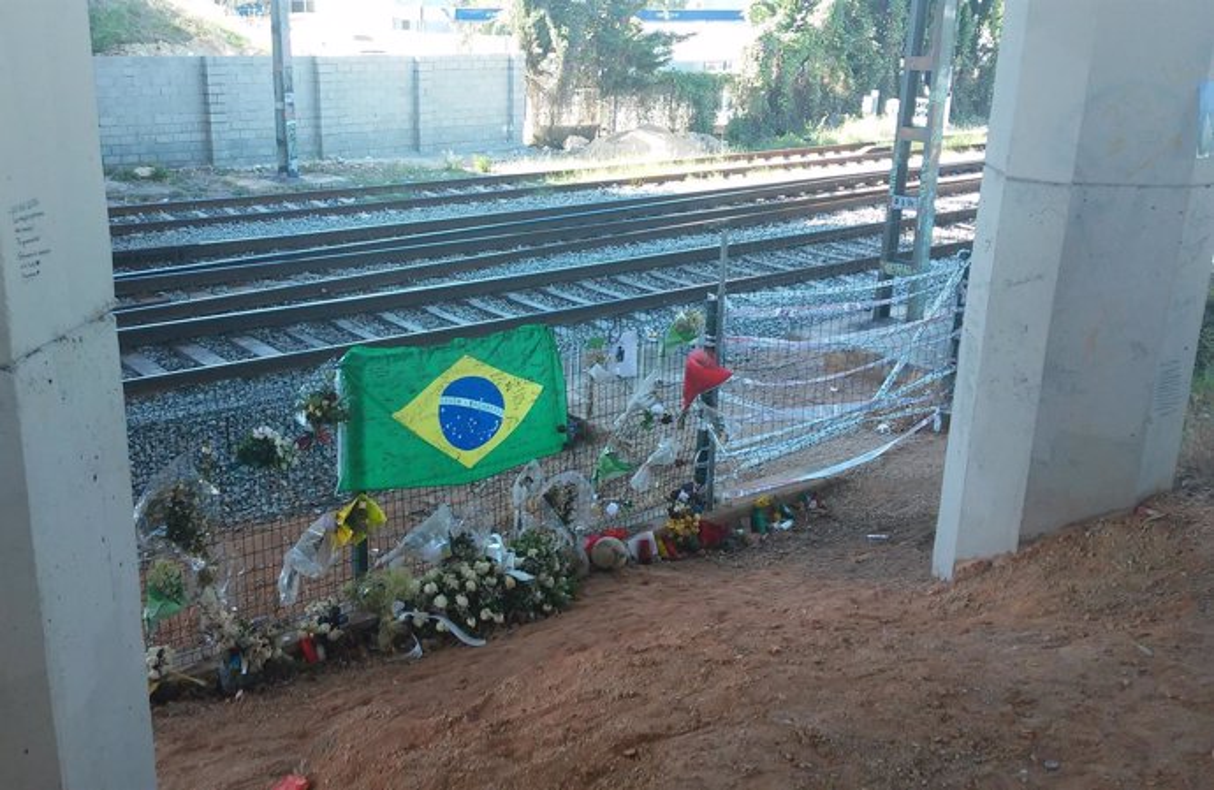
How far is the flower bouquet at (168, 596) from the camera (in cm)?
642.2
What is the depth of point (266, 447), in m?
6.914
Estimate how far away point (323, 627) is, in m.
6.902
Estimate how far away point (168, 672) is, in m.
6.457
